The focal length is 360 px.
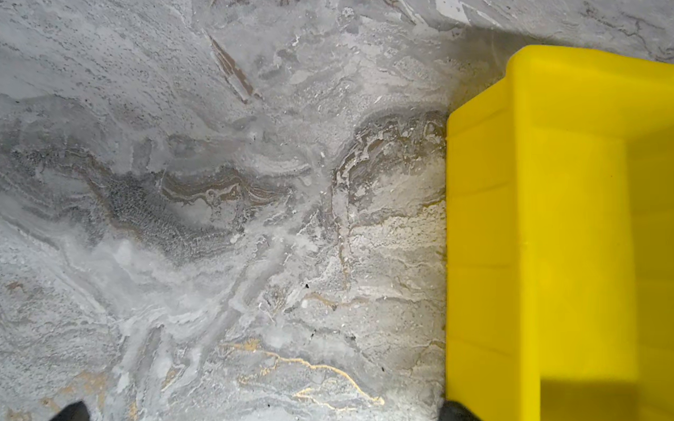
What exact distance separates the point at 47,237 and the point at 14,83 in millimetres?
96

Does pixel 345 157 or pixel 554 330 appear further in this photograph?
pixel 554 330

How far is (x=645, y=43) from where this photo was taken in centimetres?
38.2

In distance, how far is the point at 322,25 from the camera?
276 mm

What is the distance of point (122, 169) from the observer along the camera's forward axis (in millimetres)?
213

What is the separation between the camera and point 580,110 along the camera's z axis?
29.6 cm

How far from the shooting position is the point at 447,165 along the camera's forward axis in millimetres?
290

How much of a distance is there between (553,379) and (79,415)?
0.319m

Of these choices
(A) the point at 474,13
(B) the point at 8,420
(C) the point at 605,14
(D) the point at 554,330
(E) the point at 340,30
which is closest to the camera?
(B) the point at 8,420

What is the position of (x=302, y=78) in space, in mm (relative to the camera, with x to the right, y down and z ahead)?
(-28, -90, 265)

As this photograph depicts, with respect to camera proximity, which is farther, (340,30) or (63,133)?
(340,30)

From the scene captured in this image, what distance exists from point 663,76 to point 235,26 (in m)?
0.276

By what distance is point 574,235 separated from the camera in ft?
1.054

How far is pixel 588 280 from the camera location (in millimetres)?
320

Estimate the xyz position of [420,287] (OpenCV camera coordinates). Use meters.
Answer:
(0.057, 0.052, 0.275)

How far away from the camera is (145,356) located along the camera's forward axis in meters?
0.203

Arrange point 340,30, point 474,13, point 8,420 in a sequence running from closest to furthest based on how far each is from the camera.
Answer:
point 8,420 < point 340,30 < point 474,13

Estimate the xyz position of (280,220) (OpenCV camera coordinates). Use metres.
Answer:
(-0.041, 0.006, 0.245)

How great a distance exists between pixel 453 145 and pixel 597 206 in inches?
5.34

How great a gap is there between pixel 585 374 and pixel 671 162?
0.159m

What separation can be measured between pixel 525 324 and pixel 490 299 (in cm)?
2.6

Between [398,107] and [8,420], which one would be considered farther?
[398,107]

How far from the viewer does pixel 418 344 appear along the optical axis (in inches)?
10.55
